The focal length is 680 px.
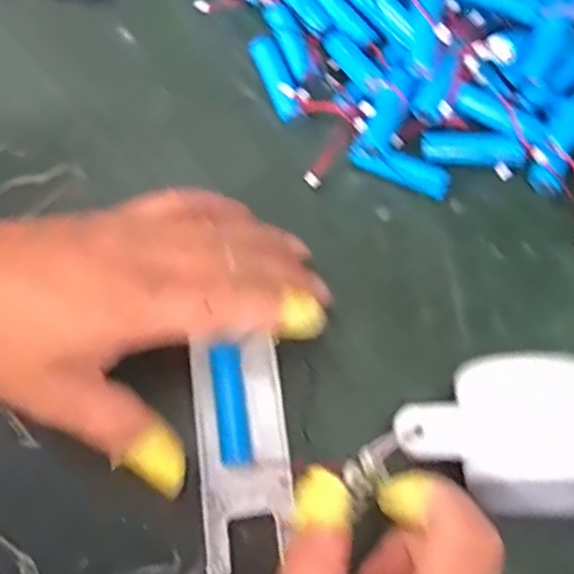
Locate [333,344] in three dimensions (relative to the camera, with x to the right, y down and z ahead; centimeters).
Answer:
(2.2, 2.5, 33.1)

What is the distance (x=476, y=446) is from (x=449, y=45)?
7.47 inches

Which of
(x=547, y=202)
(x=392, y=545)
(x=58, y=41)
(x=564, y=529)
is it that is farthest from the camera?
(x=58, y=41)

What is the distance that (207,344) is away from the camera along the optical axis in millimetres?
320

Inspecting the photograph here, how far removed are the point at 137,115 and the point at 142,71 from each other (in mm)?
28

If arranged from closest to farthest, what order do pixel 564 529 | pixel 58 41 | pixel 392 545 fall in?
1. pixel 392 545
2. pixel 564 529
3. pixel 58 41

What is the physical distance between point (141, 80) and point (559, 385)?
0.264 meters

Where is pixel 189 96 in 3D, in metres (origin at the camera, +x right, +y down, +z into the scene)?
(-0.055, -0.107, 0.369)

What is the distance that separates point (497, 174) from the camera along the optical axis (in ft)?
1.161

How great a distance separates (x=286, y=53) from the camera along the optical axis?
36.3cm

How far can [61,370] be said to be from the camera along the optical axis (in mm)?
276

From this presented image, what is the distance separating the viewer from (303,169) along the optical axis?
0.351 metres

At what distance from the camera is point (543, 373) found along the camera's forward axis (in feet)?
0.919

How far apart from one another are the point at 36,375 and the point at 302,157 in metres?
0.166

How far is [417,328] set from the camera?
0.332 meters

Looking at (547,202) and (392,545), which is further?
(547,202)

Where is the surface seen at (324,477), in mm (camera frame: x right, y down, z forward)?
(13, 65, 260)

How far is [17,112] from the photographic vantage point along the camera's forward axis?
14.92 inches

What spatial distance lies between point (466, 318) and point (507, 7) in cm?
17.2

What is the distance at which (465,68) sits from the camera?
340 millimetres

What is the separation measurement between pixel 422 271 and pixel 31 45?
0.262 m

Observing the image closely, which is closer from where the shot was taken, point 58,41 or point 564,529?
point 564,529
